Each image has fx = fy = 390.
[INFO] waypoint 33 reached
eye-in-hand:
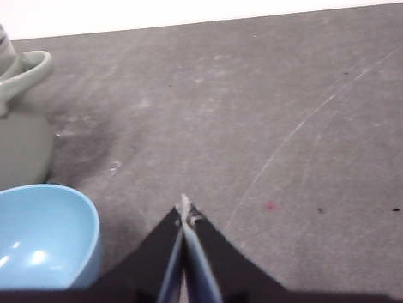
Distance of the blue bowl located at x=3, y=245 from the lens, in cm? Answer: 27
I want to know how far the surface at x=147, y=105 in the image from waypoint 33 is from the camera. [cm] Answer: 49
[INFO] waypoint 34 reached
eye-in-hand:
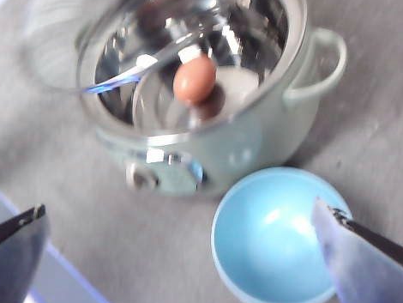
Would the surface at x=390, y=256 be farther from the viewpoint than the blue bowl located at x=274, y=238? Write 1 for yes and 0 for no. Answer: 0
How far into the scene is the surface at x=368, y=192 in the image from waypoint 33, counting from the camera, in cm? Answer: 31
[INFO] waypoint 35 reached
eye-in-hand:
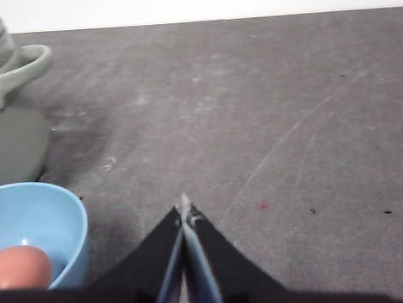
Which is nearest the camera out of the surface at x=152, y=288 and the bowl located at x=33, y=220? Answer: surface at x=152, y=288
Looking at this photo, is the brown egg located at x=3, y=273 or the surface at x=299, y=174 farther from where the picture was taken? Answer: surface at x=299, y=174
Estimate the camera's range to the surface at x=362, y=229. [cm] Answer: 28
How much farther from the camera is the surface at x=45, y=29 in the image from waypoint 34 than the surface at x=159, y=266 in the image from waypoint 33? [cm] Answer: 61
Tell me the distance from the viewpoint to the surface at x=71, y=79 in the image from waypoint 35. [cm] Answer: 57
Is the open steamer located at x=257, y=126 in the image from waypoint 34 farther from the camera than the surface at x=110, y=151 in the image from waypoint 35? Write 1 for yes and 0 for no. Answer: 0
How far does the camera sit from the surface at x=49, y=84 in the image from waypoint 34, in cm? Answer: 62
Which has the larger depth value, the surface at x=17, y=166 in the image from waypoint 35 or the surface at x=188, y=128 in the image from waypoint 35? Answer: surface at x=188, y=128 in the image from waypoint 35
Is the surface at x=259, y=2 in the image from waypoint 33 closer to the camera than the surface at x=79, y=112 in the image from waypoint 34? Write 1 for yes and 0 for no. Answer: 0
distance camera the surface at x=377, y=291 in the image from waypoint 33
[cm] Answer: 24
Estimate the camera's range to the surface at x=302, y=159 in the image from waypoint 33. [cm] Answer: 36
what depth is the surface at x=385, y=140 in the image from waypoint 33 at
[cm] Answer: 36
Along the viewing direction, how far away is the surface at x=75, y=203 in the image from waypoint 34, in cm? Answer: 49
